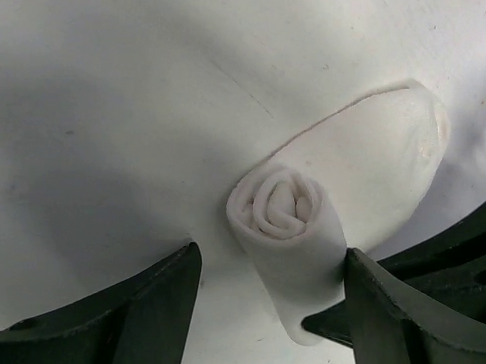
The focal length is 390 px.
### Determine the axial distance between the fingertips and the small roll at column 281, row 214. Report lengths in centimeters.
0.6 cm forward.

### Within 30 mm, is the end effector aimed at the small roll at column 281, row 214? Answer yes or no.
Yes

